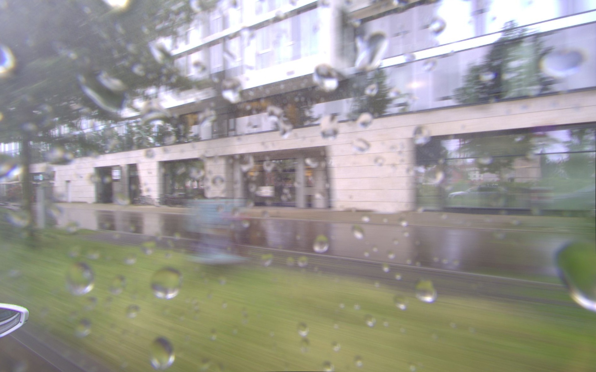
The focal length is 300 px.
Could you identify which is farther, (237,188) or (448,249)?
(237,188)

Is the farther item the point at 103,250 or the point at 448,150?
the point at 448,150

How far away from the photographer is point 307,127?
18032 mm

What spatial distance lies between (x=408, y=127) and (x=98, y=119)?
42.0 ft

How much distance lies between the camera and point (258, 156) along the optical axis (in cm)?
2289

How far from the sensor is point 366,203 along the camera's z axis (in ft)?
53.0

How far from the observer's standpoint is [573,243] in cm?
768

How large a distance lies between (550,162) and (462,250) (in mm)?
8758

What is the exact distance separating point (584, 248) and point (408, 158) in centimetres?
844

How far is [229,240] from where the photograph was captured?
4.37m

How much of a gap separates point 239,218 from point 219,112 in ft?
4.97

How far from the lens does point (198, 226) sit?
13.9 ft

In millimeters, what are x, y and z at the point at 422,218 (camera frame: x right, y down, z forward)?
(5264, 1091, 12988)

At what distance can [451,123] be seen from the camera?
13955 mm

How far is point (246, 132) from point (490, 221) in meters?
17.1

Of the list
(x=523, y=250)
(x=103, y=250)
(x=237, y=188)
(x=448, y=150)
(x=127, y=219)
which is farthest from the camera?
(x=127, y=219)

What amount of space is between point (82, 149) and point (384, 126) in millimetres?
12904

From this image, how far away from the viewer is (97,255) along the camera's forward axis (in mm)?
5663

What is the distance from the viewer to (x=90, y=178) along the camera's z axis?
32.4 m

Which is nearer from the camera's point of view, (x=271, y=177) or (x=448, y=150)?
(x=448, y=150)

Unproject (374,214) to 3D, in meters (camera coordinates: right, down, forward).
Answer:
(3.70, 1.07, 14.84)

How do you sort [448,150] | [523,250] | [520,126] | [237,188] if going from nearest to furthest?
[523,250], [520,126], [448,150], [237,188]

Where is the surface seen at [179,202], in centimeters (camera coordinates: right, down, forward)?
(-873, 76, 2240)
